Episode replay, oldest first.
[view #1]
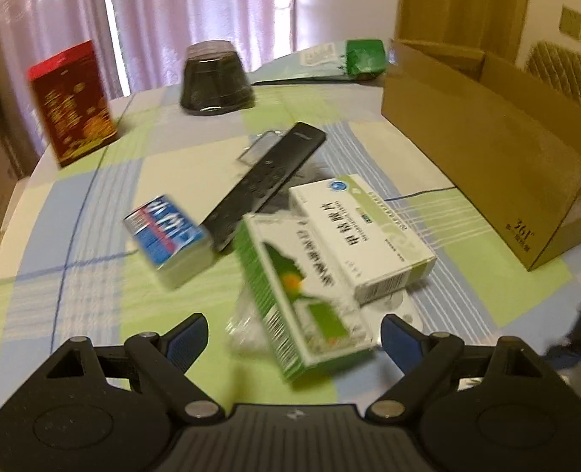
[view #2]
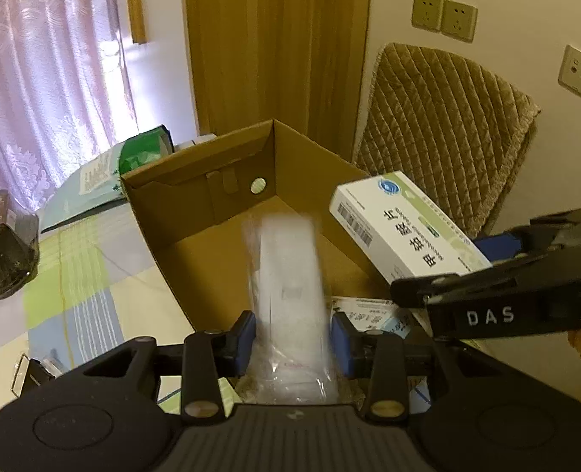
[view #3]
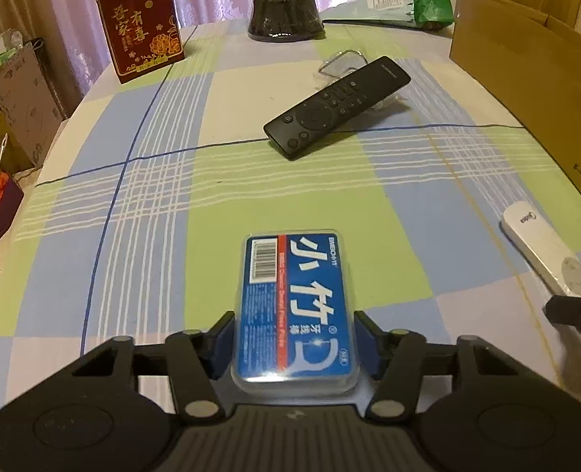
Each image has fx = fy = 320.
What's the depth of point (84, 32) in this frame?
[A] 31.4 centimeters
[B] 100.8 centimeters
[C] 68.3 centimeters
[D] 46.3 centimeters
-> B
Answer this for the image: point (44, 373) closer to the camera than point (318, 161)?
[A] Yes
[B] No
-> A
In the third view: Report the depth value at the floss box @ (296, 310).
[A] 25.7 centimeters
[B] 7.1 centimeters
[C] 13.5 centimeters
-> C
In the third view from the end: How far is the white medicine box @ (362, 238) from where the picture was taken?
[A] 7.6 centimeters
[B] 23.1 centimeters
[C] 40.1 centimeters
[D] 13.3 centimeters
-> B
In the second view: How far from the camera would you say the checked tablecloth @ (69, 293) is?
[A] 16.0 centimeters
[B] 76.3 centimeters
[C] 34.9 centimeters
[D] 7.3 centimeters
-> C
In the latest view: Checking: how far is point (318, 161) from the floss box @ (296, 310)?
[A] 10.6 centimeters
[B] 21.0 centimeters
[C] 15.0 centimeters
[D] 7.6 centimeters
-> C
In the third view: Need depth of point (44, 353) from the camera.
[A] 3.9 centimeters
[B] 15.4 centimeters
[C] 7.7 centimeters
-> B
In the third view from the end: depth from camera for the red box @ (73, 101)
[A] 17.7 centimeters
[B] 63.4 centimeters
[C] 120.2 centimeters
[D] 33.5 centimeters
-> D
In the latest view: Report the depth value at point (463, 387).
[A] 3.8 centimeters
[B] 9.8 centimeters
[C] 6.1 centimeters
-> C
